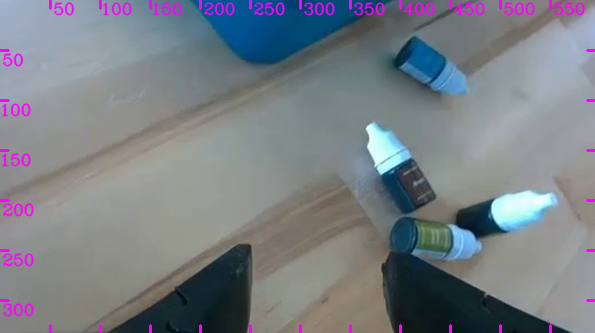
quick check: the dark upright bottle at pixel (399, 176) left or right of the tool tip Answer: right
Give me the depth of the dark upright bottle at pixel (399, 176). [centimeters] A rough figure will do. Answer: 18 cm
